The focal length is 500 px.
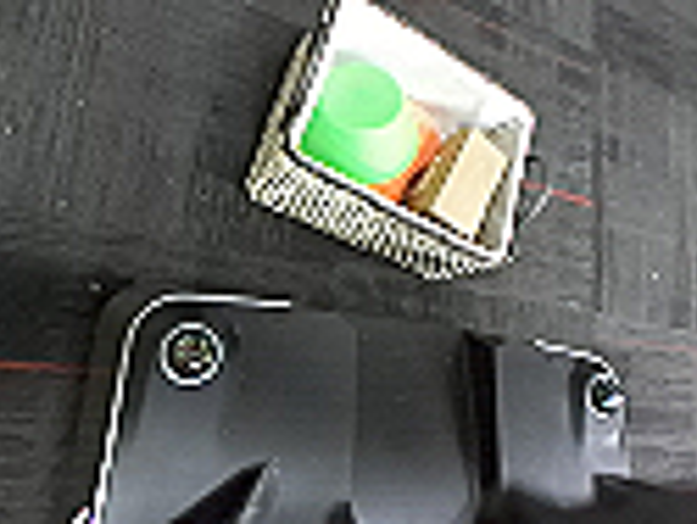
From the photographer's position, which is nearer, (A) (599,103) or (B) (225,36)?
(B) (225,36)

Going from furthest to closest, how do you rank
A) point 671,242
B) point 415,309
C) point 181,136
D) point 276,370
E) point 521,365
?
point 671,242
point 415,309
point 181,136
point 521,365
point 276,370

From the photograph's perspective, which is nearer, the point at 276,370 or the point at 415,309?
the point at 276,370

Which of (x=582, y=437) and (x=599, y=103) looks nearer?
(x=582, y=437)

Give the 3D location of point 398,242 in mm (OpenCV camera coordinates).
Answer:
(78, -30, 788)

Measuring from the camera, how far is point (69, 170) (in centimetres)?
66.7

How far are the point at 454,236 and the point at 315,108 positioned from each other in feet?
0.90

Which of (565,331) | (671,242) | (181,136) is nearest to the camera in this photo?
(181,136)

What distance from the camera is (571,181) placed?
1.13m

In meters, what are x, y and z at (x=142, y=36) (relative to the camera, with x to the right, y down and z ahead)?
(-0.303, -0.332, 0.736)

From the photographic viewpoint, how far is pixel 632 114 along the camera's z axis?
49.78 inches

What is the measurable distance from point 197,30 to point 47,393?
1.861 ft

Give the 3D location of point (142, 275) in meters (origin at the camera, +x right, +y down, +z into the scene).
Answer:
(-0.287, 0.020, 0.690)

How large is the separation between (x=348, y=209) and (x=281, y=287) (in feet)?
0.55

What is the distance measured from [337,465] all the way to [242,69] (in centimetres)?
61.9

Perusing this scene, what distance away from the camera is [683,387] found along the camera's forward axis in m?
1.21

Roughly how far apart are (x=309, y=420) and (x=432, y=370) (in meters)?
0.19

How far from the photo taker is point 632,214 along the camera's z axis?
121.3 centimetres

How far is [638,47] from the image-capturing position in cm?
131.0

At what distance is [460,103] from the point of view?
0.85 meters

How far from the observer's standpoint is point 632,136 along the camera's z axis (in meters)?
1.25

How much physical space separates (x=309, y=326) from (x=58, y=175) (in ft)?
1.37

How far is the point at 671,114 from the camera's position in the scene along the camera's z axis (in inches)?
52.77
